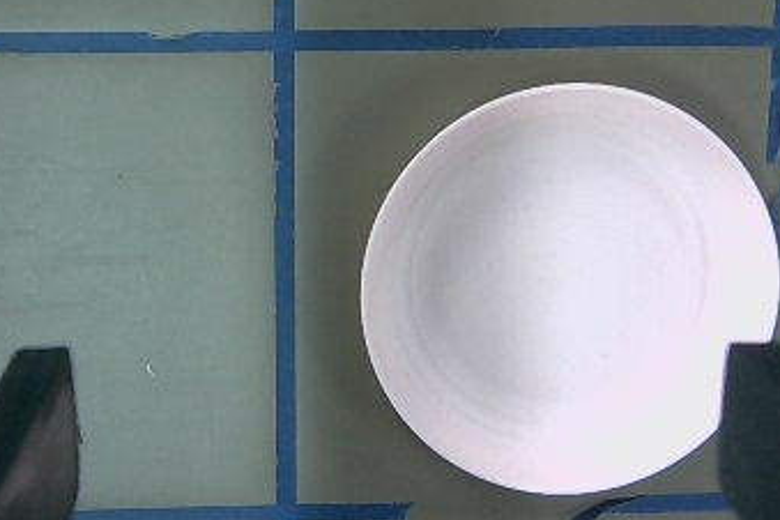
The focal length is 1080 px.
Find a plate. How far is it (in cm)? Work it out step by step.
Pixel: (571, 254)
Endpoints: (461, 465), (672, 106)
Size in the image = √((672 - 461)² + (465 - 106)²) = 416 px
Physical size ≈ 19.7 cm
Distance = focal length × physical size / size in the image = 1080 × 19.7 / 416 = 51.1 cm
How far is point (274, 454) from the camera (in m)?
0.537
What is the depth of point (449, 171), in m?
0.507
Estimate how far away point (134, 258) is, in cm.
52.1
